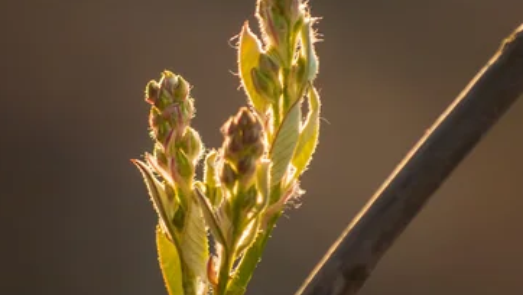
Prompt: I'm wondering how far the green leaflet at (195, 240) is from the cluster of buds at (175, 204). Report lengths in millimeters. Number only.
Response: 5

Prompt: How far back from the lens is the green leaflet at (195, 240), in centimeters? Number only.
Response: 19.9

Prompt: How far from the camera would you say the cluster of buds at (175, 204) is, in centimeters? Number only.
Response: 19.9

